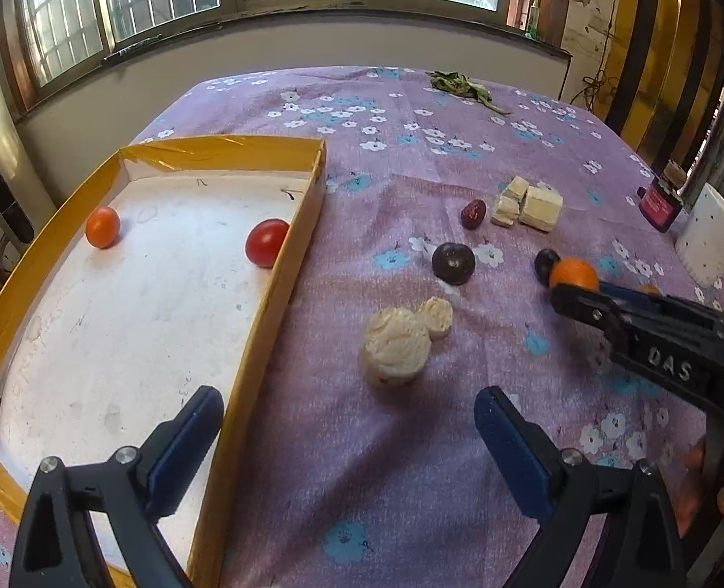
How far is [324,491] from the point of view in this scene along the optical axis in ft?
0.40

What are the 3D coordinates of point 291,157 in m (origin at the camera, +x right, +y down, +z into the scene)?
(-0.058, -0.114, 0.243)

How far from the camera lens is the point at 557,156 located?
332 millimetres

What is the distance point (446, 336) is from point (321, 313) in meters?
0.07

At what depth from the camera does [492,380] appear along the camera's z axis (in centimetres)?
16.0

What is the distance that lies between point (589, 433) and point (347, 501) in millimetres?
144

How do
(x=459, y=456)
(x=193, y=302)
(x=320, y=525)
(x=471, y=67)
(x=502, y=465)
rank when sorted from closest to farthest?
(x=502, y=465) → (x=320, y=525) → (x=459, y=456) → (x=193, y=302) → (x=471, y=67)

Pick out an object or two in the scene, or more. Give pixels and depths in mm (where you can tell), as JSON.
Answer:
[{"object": "small orange fruit", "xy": [102, 227], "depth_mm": 187}, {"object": "yellow-edged tray", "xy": [271, 299], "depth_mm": 145}, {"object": "white cup", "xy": [711, 242]}, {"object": "tomato", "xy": [266, 250], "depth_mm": 185}, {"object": "dark jar", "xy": [661, 204]}]

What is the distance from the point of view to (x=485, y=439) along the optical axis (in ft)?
0.32

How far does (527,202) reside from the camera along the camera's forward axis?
22.0 centimetres

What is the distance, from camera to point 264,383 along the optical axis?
0.15m

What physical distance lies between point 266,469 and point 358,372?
69 mm

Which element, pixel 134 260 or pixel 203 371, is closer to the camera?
pixel 203 371

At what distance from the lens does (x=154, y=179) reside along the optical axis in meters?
0.26

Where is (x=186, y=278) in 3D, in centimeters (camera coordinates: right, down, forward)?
(-11.8, -1.1, 19.0)

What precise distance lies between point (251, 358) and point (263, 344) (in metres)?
0.02

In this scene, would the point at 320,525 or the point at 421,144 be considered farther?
the point at 421,144

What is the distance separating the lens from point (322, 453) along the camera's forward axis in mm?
135
